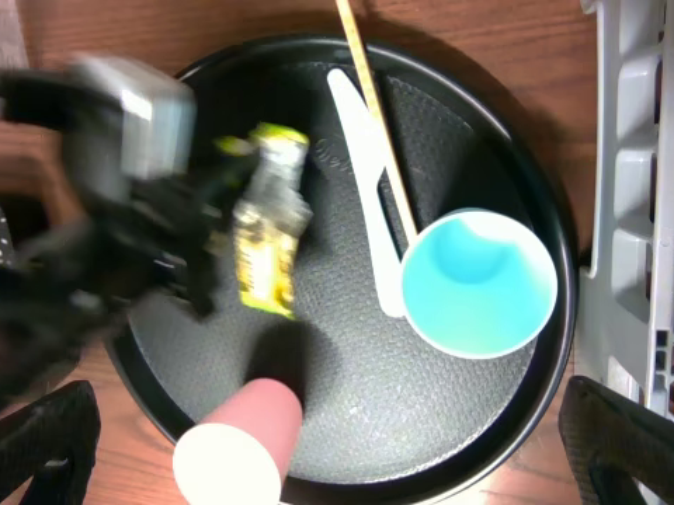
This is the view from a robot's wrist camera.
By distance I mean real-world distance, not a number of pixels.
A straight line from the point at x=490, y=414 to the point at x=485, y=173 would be 6.8 inches long.
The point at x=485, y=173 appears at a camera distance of 11.6 inches.
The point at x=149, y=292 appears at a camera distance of 9.0 inches.
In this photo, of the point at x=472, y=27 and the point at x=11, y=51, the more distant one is the point at x=11, y=51.
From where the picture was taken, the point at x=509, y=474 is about 13.5 inches away.
